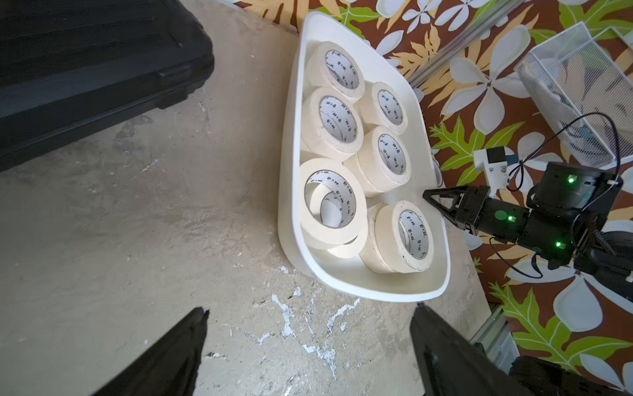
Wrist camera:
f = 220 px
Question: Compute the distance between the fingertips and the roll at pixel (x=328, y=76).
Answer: 371 mm.

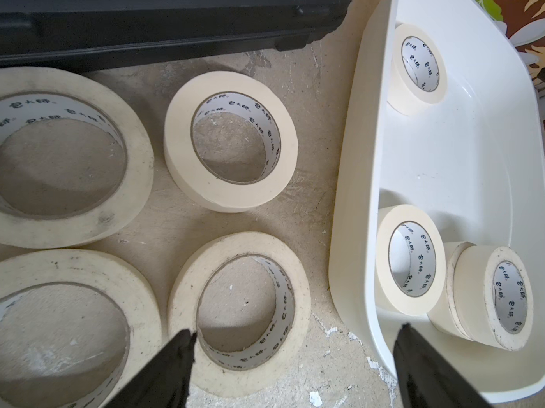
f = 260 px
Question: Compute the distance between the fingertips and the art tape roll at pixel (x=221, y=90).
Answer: 202 mm.

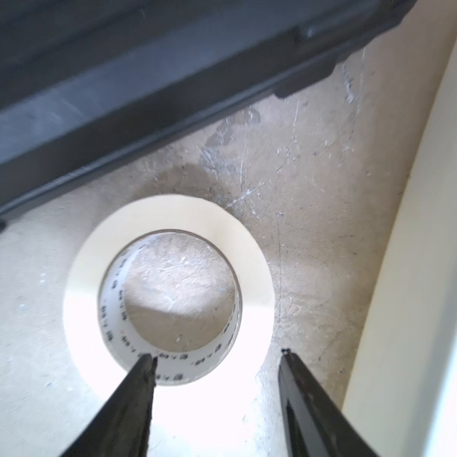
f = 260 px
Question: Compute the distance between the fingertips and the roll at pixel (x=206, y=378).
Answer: 53 mm.

